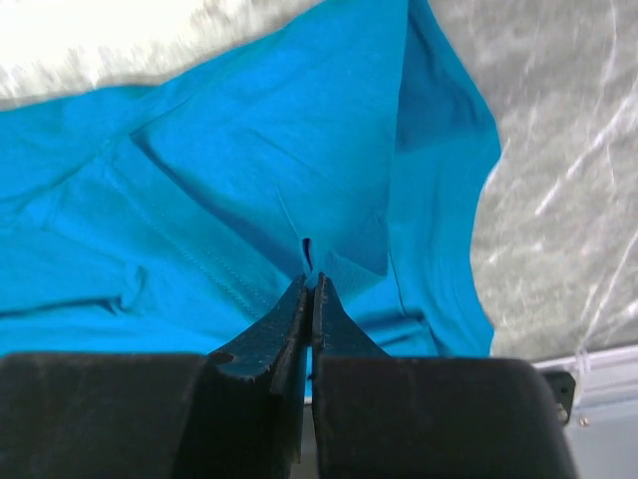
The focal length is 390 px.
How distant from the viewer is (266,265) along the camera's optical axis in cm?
24.7

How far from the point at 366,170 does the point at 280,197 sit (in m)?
0.052

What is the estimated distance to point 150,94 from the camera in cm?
20.8

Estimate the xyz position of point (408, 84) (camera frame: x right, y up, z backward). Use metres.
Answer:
(0.044, 0.083, -0.212)

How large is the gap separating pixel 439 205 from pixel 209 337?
0.606 feet

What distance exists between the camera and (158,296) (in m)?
0.269

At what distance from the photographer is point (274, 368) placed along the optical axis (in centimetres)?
6.7

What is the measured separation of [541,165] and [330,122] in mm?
136

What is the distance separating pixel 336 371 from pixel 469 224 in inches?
9.51

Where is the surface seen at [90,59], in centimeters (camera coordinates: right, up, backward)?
(-12.3, 9.2, -20.1)

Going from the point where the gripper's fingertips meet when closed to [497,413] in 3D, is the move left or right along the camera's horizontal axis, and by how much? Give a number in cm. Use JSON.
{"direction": "right", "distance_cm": 1.9}

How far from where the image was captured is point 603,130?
233mm

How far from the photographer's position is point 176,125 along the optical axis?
0.704 feet

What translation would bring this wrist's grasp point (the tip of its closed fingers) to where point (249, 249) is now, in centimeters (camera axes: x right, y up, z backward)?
(-4.3, 1.1, -9.5)

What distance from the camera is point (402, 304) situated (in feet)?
0.925

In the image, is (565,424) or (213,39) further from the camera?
(565,424)

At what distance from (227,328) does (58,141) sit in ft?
0.513

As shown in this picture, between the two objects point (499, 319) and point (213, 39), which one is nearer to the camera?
point (213, 39)

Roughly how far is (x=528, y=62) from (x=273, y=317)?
0.203 m

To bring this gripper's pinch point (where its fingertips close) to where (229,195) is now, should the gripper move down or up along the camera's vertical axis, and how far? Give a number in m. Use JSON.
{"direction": "up", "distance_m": 0.043}

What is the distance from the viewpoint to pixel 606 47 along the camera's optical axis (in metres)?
0.211

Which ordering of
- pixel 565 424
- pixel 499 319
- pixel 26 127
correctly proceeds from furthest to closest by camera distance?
pixel 565 424, pixel 499 319, pixel 26 127

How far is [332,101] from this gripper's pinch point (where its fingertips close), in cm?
10.7

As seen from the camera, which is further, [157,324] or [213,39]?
[157,324]

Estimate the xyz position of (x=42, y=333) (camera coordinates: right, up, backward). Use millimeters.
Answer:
(-204, -69, -277)

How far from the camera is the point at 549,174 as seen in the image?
0.244 meters

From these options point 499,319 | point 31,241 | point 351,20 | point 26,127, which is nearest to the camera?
point 351,20
